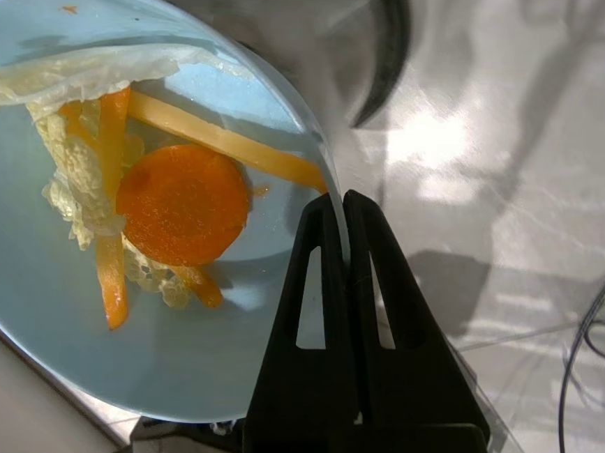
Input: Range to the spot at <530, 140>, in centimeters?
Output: That's 49.5 cm.
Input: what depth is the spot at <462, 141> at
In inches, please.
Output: Approximately 20.5 in.
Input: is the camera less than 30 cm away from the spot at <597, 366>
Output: nope
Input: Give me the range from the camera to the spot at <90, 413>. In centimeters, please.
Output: Its depth is about 118.1 cm.
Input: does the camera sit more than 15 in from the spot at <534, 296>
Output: yep
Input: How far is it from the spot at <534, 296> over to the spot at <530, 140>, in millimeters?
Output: It comes to 218 mm.
